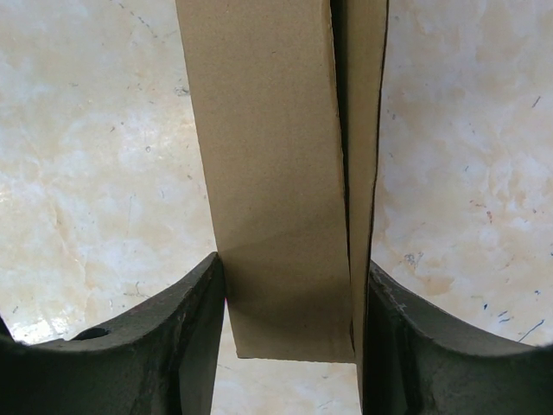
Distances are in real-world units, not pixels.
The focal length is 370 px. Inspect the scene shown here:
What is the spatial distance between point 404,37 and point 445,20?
2.4cm

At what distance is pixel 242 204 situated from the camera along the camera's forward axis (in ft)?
0.421

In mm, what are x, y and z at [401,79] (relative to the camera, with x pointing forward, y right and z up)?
(210, 72, 73)

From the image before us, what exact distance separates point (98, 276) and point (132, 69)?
0.128 metres

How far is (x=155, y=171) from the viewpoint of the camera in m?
0.228

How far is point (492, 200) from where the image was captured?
22.3cm

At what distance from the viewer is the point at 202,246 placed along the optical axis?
0.778 ft

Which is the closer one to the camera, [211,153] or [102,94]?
[211,153]

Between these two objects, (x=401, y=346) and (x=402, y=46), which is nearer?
(x=401, y=346)

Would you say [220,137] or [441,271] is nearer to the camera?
[220,137]

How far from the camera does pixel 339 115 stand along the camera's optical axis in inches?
4.58

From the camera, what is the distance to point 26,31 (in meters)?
0.213

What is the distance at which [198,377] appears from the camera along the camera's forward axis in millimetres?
103

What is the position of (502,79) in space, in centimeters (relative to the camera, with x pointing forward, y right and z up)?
(20.7, 13.1, 7.5)

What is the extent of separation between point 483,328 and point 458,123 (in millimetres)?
139

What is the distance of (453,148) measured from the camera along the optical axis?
21.7 cm

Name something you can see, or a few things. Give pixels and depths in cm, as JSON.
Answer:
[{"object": "box", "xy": [281, 173], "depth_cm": 12.1}]

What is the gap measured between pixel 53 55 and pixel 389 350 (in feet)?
0.754
